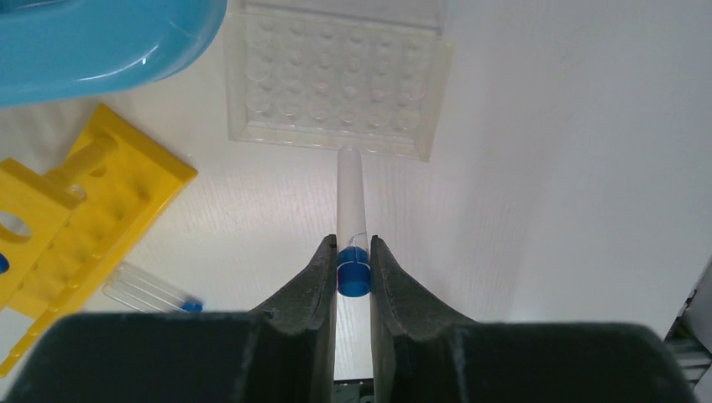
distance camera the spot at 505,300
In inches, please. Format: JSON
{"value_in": 14.6}
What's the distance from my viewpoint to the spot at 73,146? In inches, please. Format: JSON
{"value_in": 10.1}
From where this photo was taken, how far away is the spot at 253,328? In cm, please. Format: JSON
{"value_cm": 3.4}
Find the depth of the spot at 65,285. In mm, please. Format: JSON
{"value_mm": 322}
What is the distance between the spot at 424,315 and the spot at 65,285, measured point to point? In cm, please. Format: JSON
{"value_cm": 37.7}
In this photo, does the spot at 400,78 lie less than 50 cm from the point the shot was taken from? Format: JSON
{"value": true}
